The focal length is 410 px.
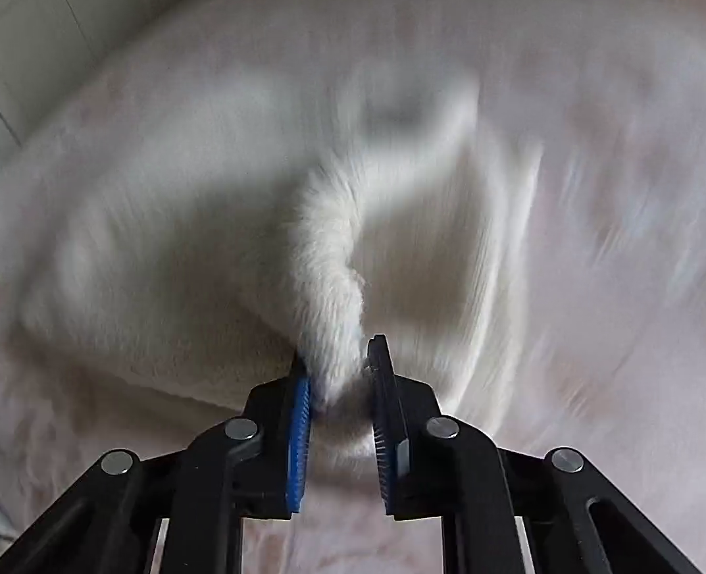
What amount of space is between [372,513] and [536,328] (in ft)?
0.379

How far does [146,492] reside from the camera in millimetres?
68

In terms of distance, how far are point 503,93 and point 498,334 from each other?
0.766 ft

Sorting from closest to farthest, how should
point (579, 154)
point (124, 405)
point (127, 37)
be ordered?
point (124, 405) < point (579, 154) < point (127, 37)

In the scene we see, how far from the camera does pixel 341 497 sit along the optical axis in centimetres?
15.5

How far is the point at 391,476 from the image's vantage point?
0.076 m

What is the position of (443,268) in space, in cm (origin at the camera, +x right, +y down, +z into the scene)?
(4.2, -0.8, 18.5)

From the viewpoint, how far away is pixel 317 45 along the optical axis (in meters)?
0.419

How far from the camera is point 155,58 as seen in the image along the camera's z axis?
501 millimetres

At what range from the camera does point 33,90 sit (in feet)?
2.783

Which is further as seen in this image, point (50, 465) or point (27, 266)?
point (27, 266)

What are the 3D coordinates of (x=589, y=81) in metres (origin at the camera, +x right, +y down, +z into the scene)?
(0.238, -0.194, 0.311)

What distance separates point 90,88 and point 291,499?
68.2cm

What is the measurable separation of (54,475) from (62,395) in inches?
2.10

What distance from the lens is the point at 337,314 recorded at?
122 millimetres

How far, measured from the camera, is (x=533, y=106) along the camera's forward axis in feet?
0.952

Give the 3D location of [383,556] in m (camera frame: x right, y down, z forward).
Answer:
(0.013, 0.113, 0.142)

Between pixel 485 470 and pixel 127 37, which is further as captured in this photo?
pixel 127 37

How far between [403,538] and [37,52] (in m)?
1.443

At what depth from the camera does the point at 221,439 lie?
0.077 meters

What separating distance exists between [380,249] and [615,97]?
0.995 feet

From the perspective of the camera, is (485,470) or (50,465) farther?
(50,465)

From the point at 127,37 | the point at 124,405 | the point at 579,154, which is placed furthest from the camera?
the point at 127,37
